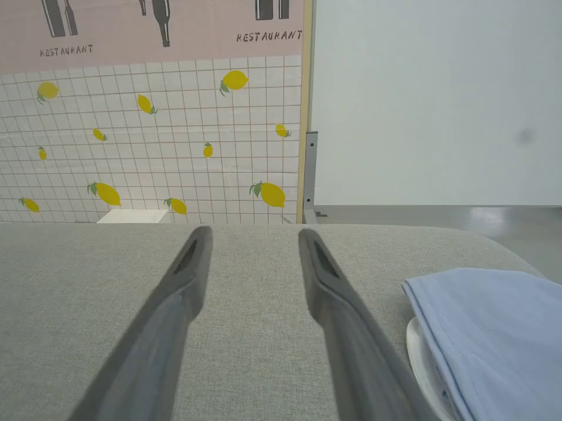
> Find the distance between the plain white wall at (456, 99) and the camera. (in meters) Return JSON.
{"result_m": 0.990}
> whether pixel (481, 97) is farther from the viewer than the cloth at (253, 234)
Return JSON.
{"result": true}
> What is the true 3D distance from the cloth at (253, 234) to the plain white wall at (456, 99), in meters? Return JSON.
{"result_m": 0.914}
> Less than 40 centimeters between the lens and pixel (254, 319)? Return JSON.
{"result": true}
